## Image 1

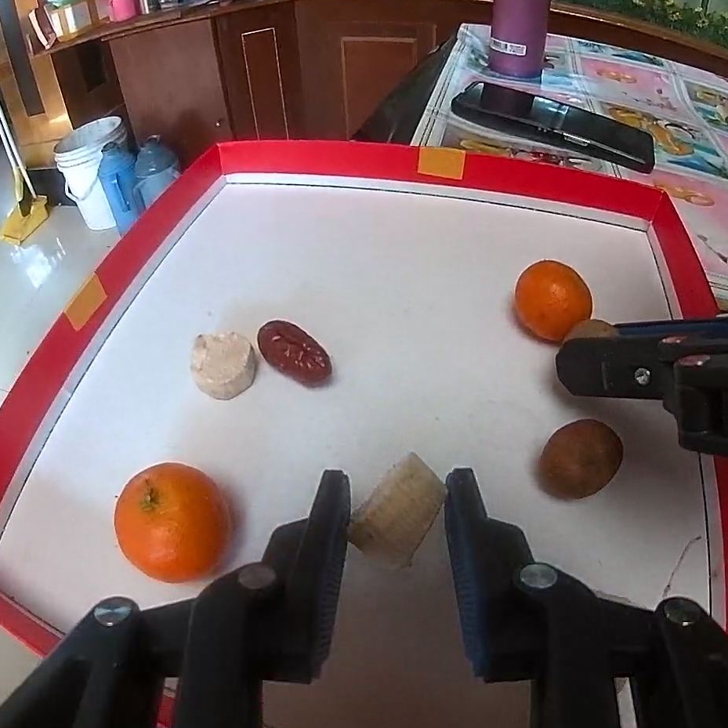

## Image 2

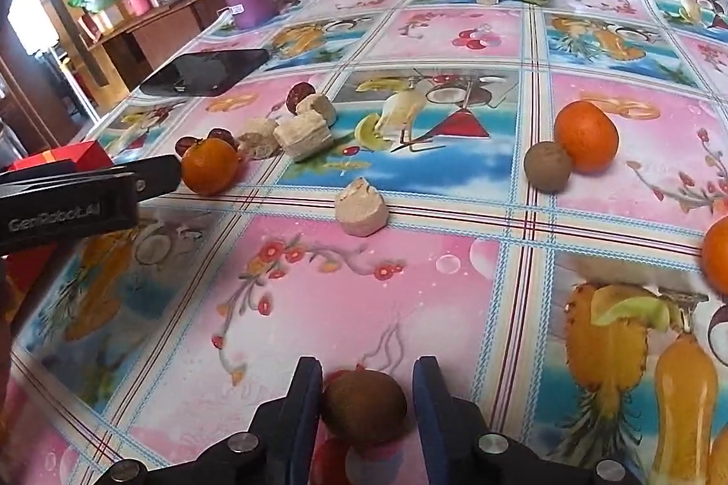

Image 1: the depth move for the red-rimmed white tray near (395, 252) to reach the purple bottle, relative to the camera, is farther
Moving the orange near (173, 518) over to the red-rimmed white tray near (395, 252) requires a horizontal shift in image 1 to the right.
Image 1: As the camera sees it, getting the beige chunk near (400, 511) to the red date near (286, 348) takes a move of 3.9 centimetres left, 4.0 centimetres up and 5.4 centimetres forward.
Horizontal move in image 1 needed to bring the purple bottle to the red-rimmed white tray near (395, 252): left.
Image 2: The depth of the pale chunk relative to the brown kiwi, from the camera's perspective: farther.
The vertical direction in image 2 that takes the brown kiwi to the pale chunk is up.
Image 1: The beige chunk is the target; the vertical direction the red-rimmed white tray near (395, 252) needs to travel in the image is down.
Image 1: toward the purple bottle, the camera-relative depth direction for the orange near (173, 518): farther
